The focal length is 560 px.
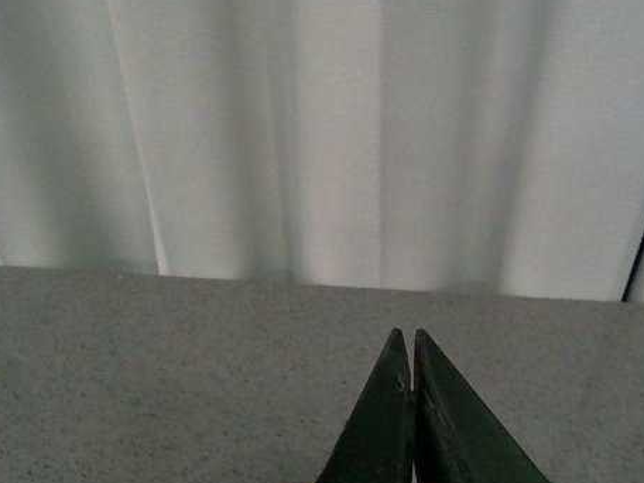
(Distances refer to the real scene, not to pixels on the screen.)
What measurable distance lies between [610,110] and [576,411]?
230 mm

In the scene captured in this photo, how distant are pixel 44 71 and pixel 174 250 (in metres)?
0.194

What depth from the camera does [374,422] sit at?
0.247 ft

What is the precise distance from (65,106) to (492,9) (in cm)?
37.7

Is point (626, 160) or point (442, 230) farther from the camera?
point (442, 230)

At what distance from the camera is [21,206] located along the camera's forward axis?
54.8cm

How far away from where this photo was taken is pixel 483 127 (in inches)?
18.21

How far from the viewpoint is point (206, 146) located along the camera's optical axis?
477 mm

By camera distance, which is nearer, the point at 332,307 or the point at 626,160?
the point at 626,160

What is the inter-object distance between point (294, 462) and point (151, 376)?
14.5cm

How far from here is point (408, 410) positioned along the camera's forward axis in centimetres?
7.9

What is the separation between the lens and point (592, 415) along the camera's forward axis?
1.366ft

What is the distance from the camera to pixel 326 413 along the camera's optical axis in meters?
0.429

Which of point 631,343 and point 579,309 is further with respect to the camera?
point 579,309

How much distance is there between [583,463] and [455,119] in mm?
269

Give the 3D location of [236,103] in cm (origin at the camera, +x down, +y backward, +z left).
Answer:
(-11.4, -46.4, 7.0)

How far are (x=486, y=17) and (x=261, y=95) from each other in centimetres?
19.0

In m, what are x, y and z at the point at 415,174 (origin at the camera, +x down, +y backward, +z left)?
(-0.057, -0.468, -0.079)

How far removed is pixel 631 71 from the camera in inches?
15.36

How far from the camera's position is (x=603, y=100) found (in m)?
0.407

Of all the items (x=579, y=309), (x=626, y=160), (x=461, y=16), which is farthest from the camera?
(x=579, y=309)

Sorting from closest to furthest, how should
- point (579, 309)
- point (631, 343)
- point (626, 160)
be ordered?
point (626, 160) < point (631, 343) < point (579, 309)

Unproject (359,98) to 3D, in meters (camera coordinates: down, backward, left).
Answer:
(-0.109, -0.423, -0.029)
